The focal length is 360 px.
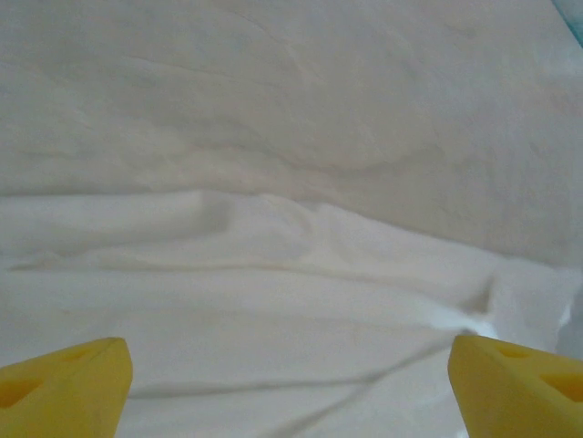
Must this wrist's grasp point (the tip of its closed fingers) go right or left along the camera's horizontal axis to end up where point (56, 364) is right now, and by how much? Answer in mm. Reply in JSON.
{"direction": "left", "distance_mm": 50}

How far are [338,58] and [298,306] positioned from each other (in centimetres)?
19.2

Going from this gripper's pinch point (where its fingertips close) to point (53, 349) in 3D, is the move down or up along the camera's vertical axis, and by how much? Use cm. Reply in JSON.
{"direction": "down", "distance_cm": 3.3}

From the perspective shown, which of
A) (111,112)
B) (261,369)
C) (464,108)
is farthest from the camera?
(464,108)

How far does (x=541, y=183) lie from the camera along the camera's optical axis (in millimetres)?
456

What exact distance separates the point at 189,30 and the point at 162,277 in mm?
151

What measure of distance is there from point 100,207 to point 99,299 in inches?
2.01

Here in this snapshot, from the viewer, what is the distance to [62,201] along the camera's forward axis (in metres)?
0.19

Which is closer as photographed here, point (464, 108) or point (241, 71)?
point (241, 71)

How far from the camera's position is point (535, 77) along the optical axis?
437 millimetres

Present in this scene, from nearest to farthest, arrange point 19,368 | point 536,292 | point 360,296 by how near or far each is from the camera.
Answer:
point 19,368, point 360,296, point 536,292

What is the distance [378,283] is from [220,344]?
5.74 inches

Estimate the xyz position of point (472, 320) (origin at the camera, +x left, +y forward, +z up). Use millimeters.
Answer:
(-203, 387, -109)

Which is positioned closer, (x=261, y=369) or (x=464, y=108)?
(x=261, y=369)

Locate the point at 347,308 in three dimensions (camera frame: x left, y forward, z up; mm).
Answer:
(-50, 292, -72)

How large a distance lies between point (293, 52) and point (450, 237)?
9.30 inches

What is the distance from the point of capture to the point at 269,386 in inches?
10.06

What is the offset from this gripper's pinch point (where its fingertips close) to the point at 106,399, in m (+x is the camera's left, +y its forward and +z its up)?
(0.043, -0.010, -0.007)

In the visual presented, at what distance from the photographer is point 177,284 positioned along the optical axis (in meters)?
0.22

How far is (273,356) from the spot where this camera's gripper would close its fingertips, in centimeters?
17.6

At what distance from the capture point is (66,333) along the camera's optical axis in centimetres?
19.0

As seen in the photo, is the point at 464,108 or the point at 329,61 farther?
the point at 464,108

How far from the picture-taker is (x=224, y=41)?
0.749 feet

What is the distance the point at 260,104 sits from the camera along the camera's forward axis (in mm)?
244

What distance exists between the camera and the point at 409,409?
1.111 ft

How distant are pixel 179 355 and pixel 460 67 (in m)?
0.37

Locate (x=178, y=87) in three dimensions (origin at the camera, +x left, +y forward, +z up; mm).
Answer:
(65, 215, 80)
